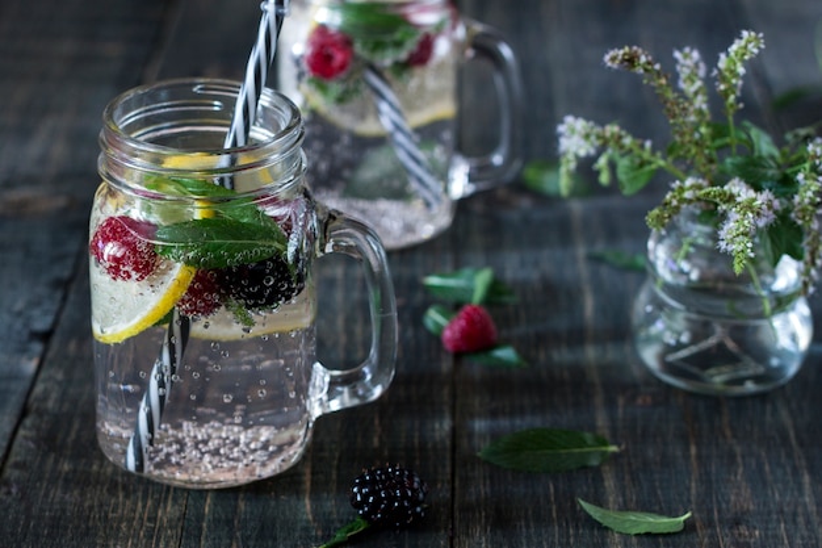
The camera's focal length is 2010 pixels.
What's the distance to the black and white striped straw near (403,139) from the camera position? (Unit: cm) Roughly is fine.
81 centimetres

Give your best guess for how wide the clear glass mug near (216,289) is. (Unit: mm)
93 millimetres

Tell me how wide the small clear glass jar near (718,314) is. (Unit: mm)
65 millimetres

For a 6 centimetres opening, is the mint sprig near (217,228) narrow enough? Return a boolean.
true

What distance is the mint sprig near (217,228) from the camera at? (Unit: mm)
606 millimetres

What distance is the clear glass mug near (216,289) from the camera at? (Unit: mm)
617 millimetres

